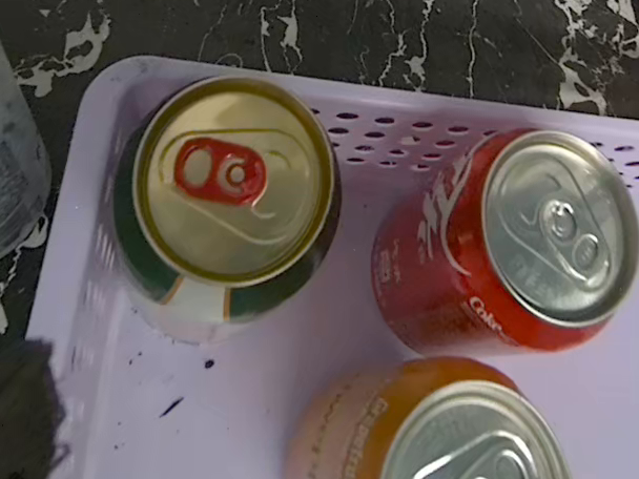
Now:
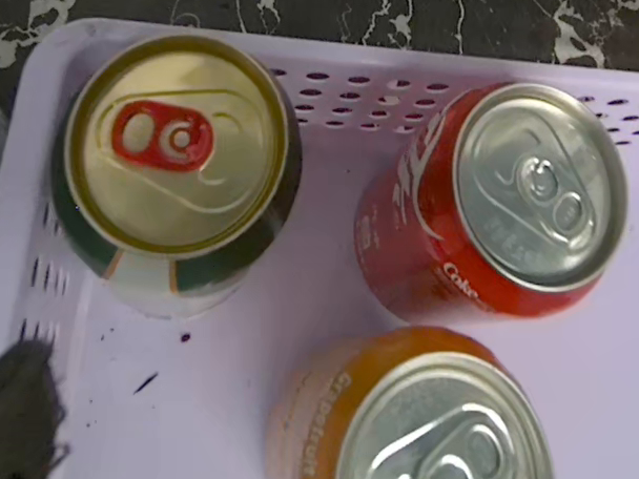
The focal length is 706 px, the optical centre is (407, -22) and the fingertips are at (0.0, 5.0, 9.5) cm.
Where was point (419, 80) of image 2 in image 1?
[442, 122]
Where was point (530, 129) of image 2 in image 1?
[549, 173]
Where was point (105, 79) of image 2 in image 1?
[167, 115]
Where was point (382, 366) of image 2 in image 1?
[417, 393]
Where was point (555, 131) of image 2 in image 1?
[573, 176]
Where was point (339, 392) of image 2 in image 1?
[376, 416]
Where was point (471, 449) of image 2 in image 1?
[499, 472]
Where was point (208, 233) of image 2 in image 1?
[260, 263]
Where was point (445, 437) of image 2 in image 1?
[475, 460]
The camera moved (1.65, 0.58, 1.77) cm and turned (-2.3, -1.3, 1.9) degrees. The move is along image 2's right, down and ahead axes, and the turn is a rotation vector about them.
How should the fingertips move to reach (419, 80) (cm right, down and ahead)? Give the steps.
In image 1: (442, 122)
Lens distortion: small
With the camera's turn undone = (442, 122) rotated by (2.3, 1.3, -1.9) degrees = (462, 91)
Disparity in x = 462 - 419 = 43 px
Pixels from centre = 462 - 407 = 55 px
Depth = (focal length · move right - pixels from centre · move ahead) / disparity = (706 · 1.65 - 55 · 1.77) / 43 = (1164.9 - 97.35) / 43 = 1067.55 / 43 = 24.8 cm
Right of the camera ≈ 0.4 cm
Down from the camera ≈ 3.3 cm
Offset = (right, down, depth) - fingertips = (0.4, 3.3, 24.8) - (0.0, 5.0, 9.5) = (0.4, -1.7, 15.3) cm
Is that point where the fingertips would close? no
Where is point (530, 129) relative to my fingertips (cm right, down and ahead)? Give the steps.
In image 1: (549, 173)
Lens distortion: small
With the camera's turn undone = (549, 173) rotated by (2.3, 1.3, -1.9) degrees = (570, 139)
Disparity in x = 570 - 530 = 40 px
Pixels from centre = 570 - 407 = 163 px
Depth = (focal length · move right - pixels from centre · move ahead) / disparity = (706 · 1.65 - 163 · 1.77) / 40 = (1164.9 - 288.51) / 40 = 876.39 / 40 = 21.9 cm
Right of the camera ≈ 3.8 cm
Down from the camera ≈ 4.4 cm
Offset = (right, down, depth) - fingertips = (3.8, 4.4, 21.9) - (0.0, 5.0, 9.5) = (3.8, -0.6, 12.4) cm
Is that point where the fingertips would close? no
